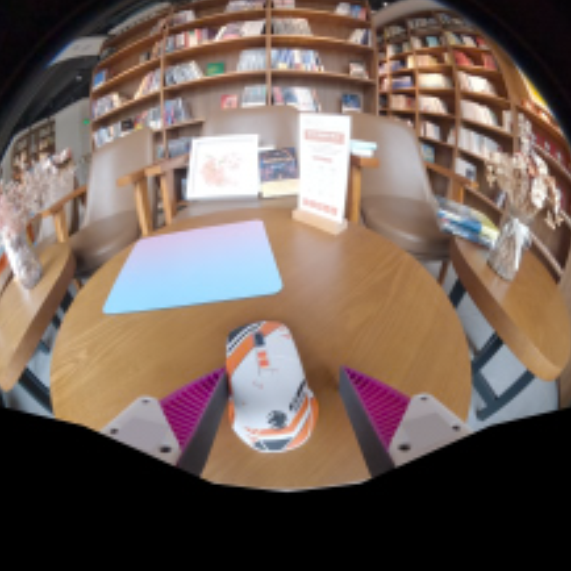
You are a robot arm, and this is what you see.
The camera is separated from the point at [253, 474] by 13.0 centimetres.
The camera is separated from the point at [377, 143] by 84.0 centimetres.
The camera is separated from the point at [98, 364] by 18.8 centimetres.
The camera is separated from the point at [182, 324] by 24.4 centimetres.
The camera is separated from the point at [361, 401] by 10.5 centimetres.
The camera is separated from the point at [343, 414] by 17.1 centimetres.
